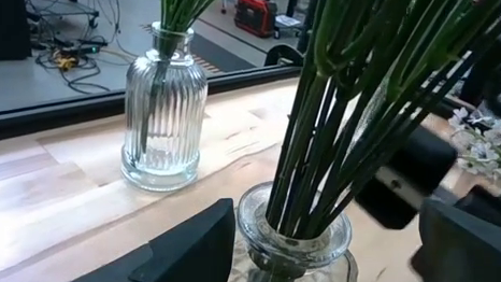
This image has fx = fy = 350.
- true length of the vase @ (167, 78): 12.9 centimeters
- the vase @ (167, 78) real width: 5.9 centimeters
- the vase @ (167, 78) z-depth: 25.8 centimeters
